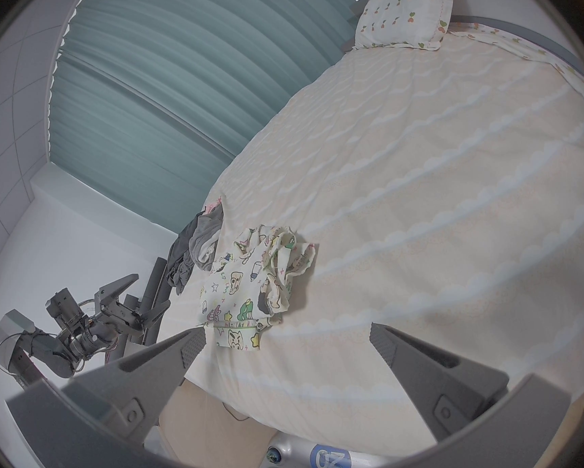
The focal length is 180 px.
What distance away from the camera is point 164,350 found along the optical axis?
51mm

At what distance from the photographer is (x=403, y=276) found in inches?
6.30

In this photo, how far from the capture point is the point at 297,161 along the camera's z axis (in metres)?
0.45

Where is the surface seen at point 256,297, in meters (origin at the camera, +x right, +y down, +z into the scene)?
(-0.053, 0.096, 0.252)

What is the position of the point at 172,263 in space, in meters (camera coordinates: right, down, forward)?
(-0.647, 0.156, 0.820)

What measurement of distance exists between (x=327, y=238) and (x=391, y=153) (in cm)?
16.5

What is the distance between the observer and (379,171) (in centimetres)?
24.0

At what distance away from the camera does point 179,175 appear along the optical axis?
5.599 ft

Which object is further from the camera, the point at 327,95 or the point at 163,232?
the point at 163,232

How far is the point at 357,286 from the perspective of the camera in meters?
0.19

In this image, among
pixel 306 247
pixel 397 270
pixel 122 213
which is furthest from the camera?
pixel 122 213

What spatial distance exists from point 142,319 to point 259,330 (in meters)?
0.23

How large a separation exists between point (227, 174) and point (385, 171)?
4.205 ft

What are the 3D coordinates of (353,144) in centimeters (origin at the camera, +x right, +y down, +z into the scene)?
(12.0, -17.1, 30.9)

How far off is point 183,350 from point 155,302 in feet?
8.28

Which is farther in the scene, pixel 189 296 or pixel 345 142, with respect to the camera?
pixel 189 296

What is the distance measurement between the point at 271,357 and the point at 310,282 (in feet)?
0.41

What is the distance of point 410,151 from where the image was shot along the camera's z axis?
21.3cm

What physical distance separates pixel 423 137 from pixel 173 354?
34.3 centimetres

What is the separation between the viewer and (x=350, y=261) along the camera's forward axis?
0.705ft

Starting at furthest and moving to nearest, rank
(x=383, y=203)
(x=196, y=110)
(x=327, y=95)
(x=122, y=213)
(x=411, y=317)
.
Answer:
(x=122, y=213), (x=196, y=110), (x=327, y=95), (x=383, y=203), (x=411, y=317)

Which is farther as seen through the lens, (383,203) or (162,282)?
(162,282)

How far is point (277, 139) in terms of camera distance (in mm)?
724
